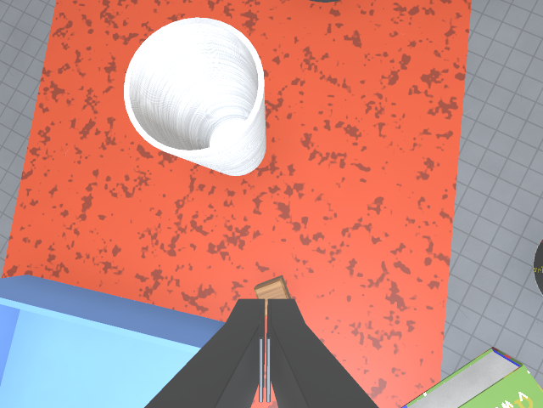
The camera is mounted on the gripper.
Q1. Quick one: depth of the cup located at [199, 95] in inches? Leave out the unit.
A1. 8.9

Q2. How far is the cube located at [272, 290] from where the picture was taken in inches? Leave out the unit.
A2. 9.4

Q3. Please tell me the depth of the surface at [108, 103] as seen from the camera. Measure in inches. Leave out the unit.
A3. 11.4

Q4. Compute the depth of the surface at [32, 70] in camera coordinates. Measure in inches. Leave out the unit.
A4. 11.9

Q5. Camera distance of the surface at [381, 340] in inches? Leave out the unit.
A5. 9.9

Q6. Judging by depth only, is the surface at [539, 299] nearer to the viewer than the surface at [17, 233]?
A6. Yes.

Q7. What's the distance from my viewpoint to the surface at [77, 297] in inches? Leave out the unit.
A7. 9.7

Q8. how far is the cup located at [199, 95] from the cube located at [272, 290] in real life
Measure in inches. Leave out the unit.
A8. 5.9

